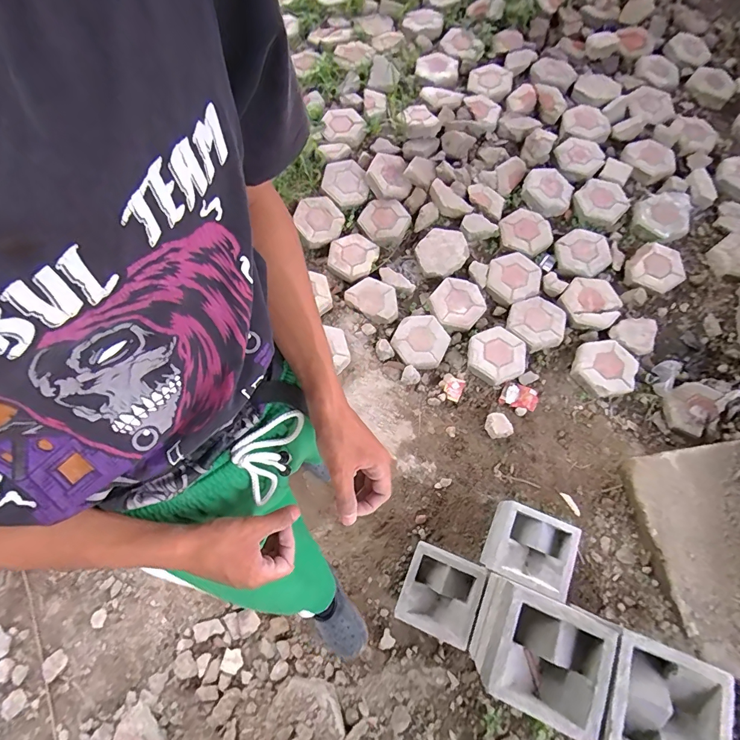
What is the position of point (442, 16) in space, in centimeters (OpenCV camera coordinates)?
(33.2, -161.8, 182.9)

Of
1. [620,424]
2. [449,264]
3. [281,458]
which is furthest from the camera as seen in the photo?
[449,264]

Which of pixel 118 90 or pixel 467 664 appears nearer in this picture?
pixel 118 90

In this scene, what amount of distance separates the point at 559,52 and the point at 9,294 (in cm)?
235.8

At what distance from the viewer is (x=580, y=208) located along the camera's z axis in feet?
5.236

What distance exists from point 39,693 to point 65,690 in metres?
0.078

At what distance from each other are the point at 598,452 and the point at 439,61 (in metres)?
1.773

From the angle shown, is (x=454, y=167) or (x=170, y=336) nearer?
(x=170, y=336)

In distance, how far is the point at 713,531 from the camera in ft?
3.755

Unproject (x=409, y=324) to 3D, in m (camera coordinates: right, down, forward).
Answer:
(0.146, -0.168, 1.474)

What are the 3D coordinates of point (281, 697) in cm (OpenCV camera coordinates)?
(-24.7, 91.5, 111.5)

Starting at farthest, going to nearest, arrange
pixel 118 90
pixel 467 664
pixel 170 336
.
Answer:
pixel 467 664 → pixel 170 336 → pixel 118 90

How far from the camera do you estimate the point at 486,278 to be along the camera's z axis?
1548 millimetres

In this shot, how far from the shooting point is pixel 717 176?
67.04 inches

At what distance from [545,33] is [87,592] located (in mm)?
2850

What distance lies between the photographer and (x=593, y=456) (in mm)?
1330

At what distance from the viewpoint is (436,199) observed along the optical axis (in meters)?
1.603

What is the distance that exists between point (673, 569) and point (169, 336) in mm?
1440

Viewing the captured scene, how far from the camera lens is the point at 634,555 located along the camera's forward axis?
1198mm

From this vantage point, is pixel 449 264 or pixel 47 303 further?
pixel 449 264

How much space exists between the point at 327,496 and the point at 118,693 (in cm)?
79.8

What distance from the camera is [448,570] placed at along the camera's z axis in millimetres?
1108

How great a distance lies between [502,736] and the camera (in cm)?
108.0
